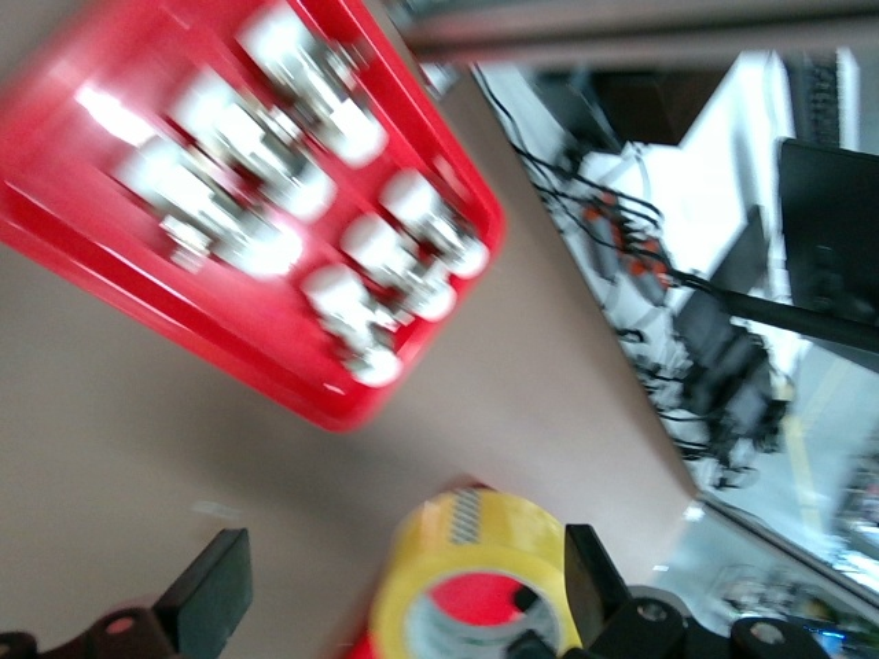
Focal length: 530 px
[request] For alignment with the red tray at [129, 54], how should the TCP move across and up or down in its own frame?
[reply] 17.6 cm to the left and 21.5 cm up
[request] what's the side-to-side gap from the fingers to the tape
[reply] 2.3 cm to the right
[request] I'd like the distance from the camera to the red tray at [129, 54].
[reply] about 31.2 cm
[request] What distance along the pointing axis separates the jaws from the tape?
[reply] about 9.6 cm
